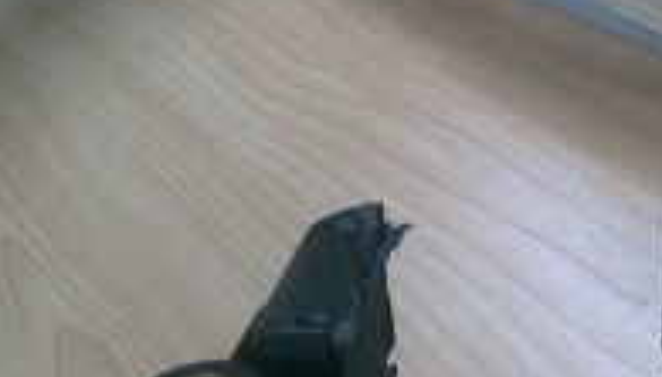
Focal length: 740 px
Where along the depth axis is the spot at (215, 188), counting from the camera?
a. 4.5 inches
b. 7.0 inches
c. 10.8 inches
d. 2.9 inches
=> c.
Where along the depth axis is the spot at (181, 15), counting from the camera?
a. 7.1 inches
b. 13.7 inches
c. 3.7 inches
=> b.
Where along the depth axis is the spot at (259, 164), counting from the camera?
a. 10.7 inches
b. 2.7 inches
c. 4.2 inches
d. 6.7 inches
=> a.
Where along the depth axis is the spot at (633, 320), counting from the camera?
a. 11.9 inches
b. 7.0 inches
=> b.
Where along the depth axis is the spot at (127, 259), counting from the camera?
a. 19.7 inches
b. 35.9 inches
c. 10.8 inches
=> c.
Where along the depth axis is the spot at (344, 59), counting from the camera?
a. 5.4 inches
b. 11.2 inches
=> b.
